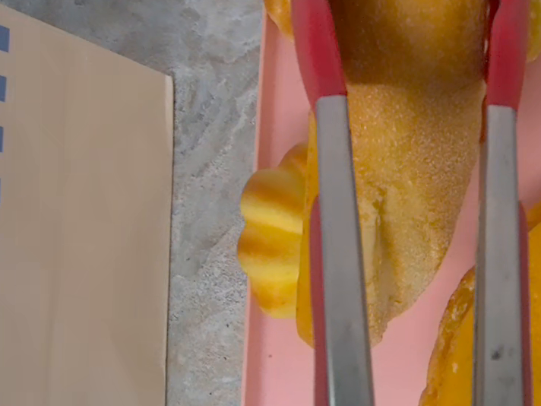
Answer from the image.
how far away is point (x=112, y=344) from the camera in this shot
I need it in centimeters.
33.1

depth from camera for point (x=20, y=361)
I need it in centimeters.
29.2

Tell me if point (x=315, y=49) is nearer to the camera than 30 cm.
Yes.

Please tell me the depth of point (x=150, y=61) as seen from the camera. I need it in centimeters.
39.6

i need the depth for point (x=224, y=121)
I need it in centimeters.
35.7

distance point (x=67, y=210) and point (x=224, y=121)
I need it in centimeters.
10.0

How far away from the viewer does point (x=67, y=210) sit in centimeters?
31.3

